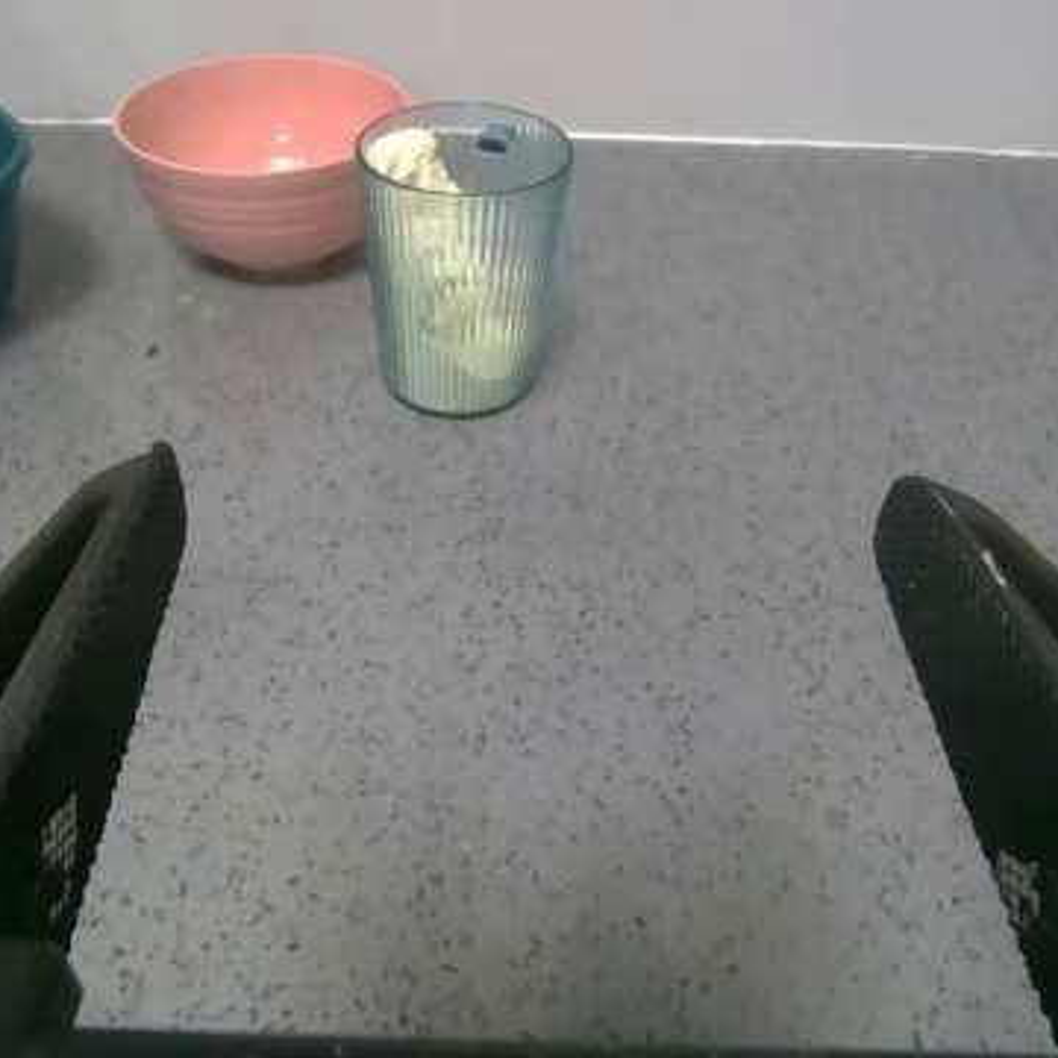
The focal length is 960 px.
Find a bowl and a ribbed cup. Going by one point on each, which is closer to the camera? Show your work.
Bowl: at (233, 130), depth: about 52.9 cm
Ribbed cup: at (462, 160), depth: about 40.9 cm
Depths: 40.9 < 52.9
Closer to the camera: ribbed cup
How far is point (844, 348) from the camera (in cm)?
46.4
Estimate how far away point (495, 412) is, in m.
0.423
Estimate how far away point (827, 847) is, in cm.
28.0
